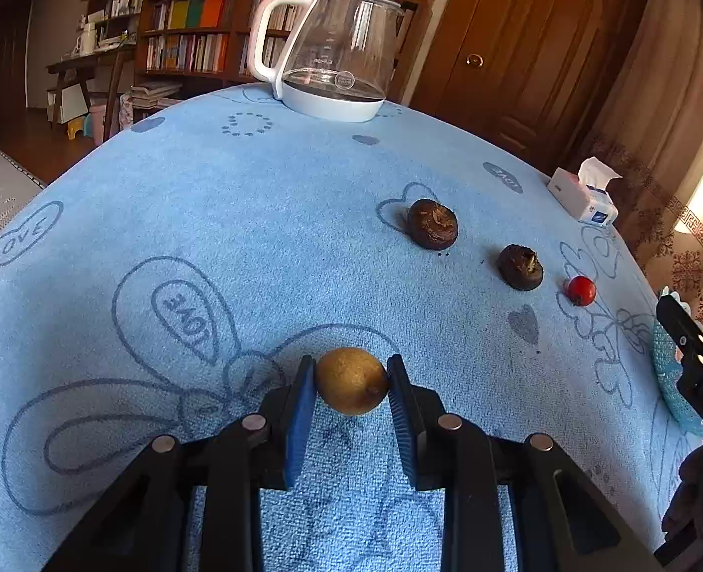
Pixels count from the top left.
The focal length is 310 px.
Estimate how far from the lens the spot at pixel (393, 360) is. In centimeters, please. about 11cm
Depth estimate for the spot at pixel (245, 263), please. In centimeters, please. about 16cm
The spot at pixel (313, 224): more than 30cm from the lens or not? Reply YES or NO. NO
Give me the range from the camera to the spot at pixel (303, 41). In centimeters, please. about 29cm
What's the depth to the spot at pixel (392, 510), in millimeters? about 96mm
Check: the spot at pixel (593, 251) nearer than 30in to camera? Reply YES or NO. YES
